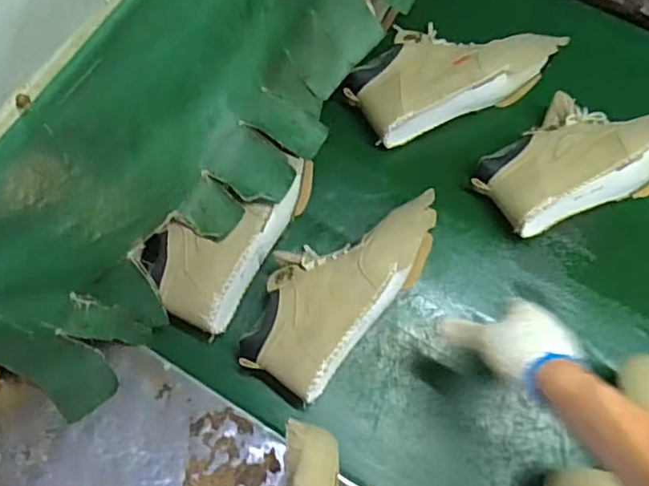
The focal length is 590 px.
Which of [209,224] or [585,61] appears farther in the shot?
[585,61]

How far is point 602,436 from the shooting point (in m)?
0.46

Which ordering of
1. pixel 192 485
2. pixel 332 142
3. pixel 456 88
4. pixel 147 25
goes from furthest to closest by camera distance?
pixel 332 142, pixel 456 88, pixel 192 485, pixel 147 25

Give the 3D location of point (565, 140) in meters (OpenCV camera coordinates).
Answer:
(0.312, -0.133, 0.768)

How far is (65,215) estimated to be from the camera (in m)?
0.60

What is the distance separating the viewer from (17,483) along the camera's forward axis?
68.4cm

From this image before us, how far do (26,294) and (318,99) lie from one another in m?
0.45

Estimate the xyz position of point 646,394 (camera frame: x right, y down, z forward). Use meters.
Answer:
(0.347, 0.163, 0.637)

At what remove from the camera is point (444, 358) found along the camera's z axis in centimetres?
76.7

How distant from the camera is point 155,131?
26.26 inches

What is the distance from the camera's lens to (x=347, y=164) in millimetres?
841

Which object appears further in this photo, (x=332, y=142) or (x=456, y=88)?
(x=332, y=142)

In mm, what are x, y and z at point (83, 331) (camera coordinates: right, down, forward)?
(-282, 103, 691)

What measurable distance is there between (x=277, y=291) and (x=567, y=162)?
0.40 meters

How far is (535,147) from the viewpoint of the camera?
2.542ft

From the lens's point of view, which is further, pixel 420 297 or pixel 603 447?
pixel 420 297

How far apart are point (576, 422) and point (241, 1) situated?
571mm

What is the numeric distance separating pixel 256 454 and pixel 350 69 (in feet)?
1.72

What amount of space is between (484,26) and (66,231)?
657 millimetres

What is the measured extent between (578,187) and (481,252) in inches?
5.76

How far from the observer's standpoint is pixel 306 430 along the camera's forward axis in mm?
611

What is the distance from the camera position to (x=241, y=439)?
688mm

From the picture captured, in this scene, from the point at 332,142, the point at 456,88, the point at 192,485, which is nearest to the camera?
the point at 192,485
